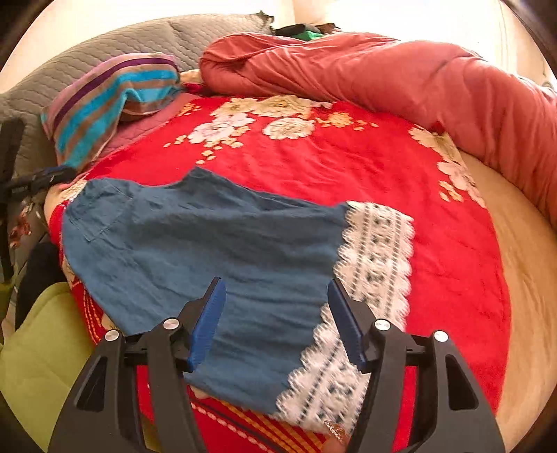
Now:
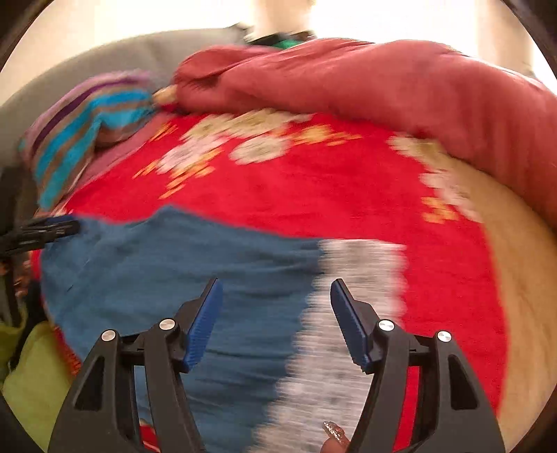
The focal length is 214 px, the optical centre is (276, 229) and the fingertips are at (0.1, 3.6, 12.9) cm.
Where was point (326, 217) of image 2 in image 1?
[351, 188]
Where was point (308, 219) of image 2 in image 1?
[335, 188]
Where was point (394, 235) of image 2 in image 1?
[410, 209]
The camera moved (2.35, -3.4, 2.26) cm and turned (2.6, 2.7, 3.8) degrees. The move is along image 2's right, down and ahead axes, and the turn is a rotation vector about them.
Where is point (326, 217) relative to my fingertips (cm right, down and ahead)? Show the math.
Match in image 1: (351, 188)
Lens distortion: too large to triangulate
Depth by eye: about 25.3 cm
Right of the camera = (x - centre x) * depth / focal length = (326 - 276) * 25.3 / 214 = 5.9 cm
Down from the camera = (y - centre y) * depth / focal length = (217 - 229) * 25.3 / 214 = -1.4 cm
From the fingertips = (right, down, depth) - fingertips = (5.9, -1.4, 25.3) - (0.1, 3.6, 12.9) = (5.8, -5.0, 12.4) cm
Between the fingers? no
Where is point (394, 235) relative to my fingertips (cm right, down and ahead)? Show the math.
Match in image 1: (410, 209)
Lens distortion: too large to triangulate
Depth by eye: about 21.0 cm
Right of the camera: about 12.9 cm
Down from the camera: about 0.7 cm
From the fingertips = (right, down, depth) - fingertips = (12.9, 0.7, 21.0) - (0.1, 3.6, 12.9) = (12.8, -2.9, 8.1) cm
Between the fingers? no
